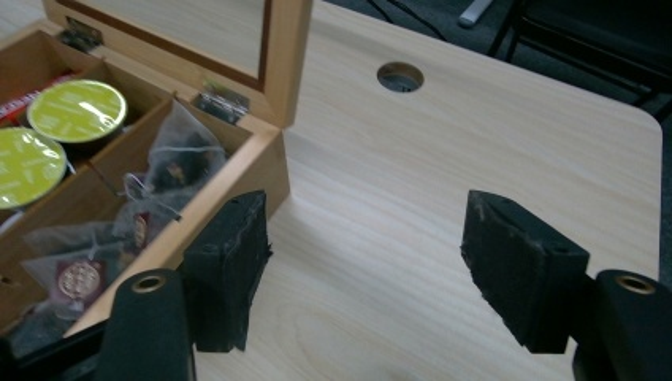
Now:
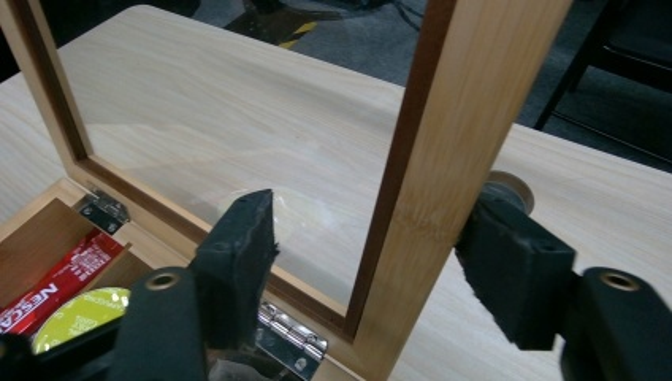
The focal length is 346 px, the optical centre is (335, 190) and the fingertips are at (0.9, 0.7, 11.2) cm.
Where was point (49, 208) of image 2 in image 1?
[35, 37]
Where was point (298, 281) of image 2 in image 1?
[231, 64]
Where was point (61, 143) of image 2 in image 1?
out of view
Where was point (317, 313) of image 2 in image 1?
[242, 79]
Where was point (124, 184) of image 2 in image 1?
[98, 14]
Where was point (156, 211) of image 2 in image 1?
[126, 29]
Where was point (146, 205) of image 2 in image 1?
[118, 26]
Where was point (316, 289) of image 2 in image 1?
[241, 65]
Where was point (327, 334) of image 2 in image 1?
[248, 93]
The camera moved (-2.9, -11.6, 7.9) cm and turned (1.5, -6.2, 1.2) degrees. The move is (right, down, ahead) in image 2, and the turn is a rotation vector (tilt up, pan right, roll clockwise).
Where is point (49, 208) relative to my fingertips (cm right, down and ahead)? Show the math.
Match in image 1: (35, 37)
Lens distortion: small
Without the rotation = (35, 37) rotated by (-1.5, 6.2, -1.2) degrees = (95, 65)
Disparity in y = 65 − 208 = -143 px
Pixels from centre = 65 − 190 = -125 px
Depth = (focal length × move down − pixels from centre × move ahead) ÷ disparity = (346 × (-11.6) − (-125) × 7.9) ÷ (-143) = (-4013.6 − (-987.5)) ÷ (-143) = -3026.1 ÷ (-143) = 21.2 cm
Right of the camera ≈ -17.7 cm
Down from the camera ≈ 1.2 cm
From the fingertips = (right, down, depth) − fingertips = (-17.7, 1.2, 21.2) − (0.9, 0.7, 11.2) = (-18.6, 0.5, 10.0) cm
Between the fingers? no
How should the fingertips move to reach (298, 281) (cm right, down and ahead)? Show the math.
Match in image 1: (231, 64)
Lens distortion: small
Without the rotation = (231, 64) rotated by (-1.5, 6.2, -1.2) degrees = (269, 79)
Disparity in y = 79 − 281 = -202 px
Pixels from centre = 79 − 190 = -111 px
Depth = (focal length × move down − pixels from centre × move ahead) ÷ disparity = (346 × (-11.6) − (-111) × 7.9) ÷ (-202) = (-4013.6 − (-876.9)) ÷ (-202) = -3136.7 ÷ (-202) = 15.5 cm
Right of the camera = (x − centre x) × depth ÷ focal length = (298 − 335) × 15.5 ÷ 346 = -1.7 cm
Down from the camera = (y − centre y) × depth ÷ focal length = (281 − 190) × 15.5 ÷ 346 = 4.1 cm
From the fingertips = (right, down, depth) − fingertips = (-1.7, 4.1, 15.5) − (0.9, 0.7, 11.2) = (-2.6, 3.4, 4.3) cm
Between the fingers? no
